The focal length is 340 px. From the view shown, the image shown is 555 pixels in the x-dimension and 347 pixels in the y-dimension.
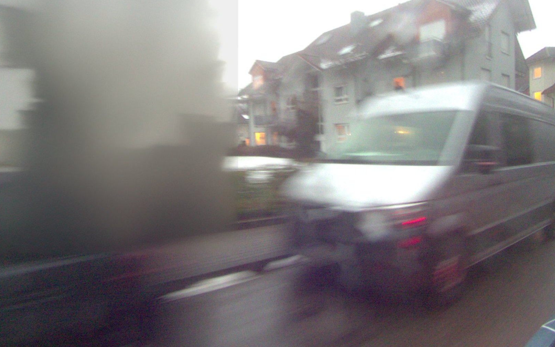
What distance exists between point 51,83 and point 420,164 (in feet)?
29.2

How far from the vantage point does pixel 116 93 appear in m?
9.40

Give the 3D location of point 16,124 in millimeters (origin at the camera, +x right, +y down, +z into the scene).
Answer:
(-6226, -1138, 8125)

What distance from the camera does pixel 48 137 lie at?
850 cm

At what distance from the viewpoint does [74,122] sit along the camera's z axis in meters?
8.83

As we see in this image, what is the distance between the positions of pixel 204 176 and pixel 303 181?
10.3ft

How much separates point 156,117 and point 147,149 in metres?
0.94

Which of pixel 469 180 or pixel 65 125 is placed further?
pixel 65 125

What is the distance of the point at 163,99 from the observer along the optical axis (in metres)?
10.2

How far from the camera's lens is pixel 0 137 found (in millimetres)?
8112

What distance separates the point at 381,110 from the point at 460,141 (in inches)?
53.7

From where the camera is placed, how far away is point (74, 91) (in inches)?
346

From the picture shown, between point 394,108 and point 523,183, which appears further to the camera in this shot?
point 523,183

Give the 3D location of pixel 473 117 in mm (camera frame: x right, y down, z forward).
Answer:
(2290, -627, 3954)

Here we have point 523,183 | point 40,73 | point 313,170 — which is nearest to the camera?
point 313,170

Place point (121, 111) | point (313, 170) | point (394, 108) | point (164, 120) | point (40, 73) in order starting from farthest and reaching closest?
point (164, 120) → point (121, 111) → point (40, 73) → point (394, 108) → point (313, 170)

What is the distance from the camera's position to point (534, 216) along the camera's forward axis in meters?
5.28

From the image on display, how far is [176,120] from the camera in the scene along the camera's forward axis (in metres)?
10.4

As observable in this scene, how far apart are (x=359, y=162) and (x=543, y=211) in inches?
150

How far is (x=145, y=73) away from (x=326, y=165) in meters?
7.66

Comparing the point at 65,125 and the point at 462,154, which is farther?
the point at 65,125

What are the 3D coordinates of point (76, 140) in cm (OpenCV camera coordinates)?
(-524, -84, 890)

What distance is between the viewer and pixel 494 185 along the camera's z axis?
4210mm
